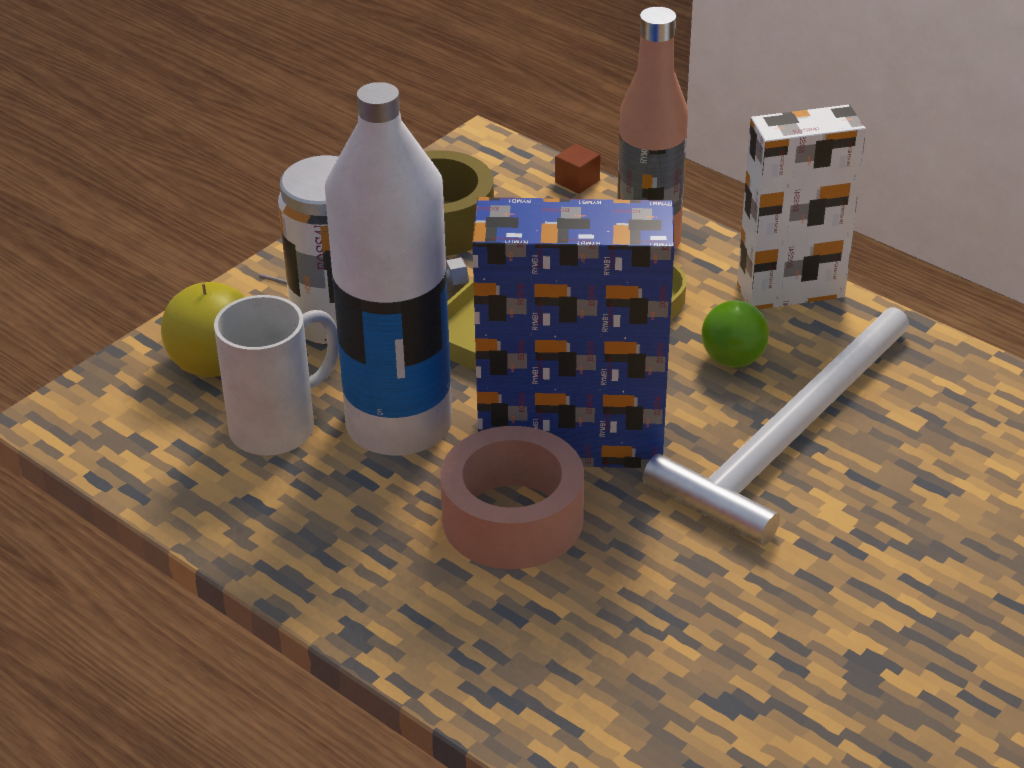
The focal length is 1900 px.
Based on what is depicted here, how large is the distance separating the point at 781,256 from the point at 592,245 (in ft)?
1.033

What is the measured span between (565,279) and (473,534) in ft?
0.665

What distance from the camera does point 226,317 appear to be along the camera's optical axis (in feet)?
4.946

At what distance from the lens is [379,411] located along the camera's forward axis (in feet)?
4.936

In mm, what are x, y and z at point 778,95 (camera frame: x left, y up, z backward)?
(-466, 504, -3320)

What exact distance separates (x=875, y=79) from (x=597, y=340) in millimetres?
1871

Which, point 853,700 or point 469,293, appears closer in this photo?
point 853,700

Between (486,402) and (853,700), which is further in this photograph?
(486,402)

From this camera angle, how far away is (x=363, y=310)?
144.3cm

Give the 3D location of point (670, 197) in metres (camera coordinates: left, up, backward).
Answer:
(-0.142, 0.167, -1.702)

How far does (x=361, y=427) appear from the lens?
5.008ft

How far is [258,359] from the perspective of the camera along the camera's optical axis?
57.90 inches

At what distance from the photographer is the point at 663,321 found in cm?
142.1

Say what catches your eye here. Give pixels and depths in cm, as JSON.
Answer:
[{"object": "ball", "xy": [735, 333], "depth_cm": 157.5}, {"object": "block", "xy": [577, 168], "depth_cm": 179.9}]

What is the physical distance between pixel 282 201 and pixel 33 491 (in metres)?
1.434

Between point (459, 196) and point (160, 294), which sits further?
point (160, 294)

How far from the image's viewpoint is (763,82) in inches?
131.03

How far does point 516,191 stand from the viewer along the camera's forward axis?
71.73 inches
